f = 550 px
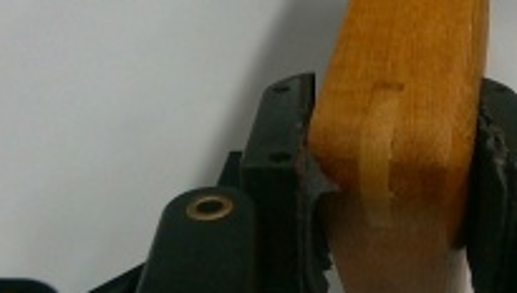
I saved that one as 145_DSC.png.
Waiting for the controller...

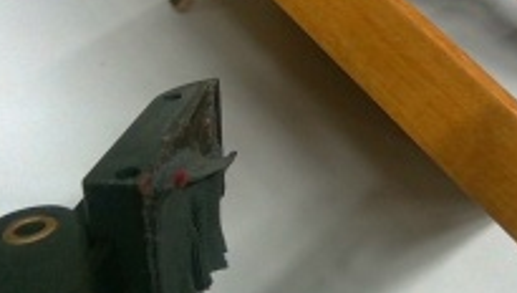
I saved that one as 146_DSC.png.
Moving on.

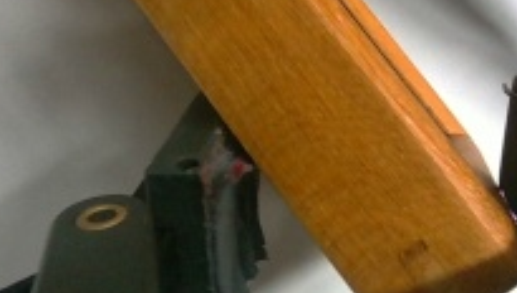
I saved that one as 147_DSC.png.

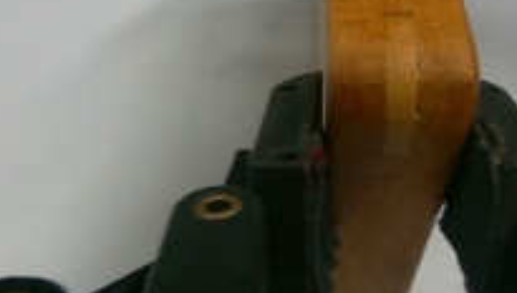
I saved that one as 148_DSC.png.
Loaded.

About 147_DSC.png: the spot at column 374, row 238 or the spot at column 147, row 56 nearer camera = spot at column 374, row 238
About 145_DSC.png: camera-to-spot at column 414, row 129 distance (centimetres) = 7.3
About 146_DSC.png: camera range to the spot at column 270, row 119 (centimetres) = 20.4
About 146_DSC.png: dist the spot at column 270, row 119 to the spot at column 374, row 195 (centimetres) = 4.7
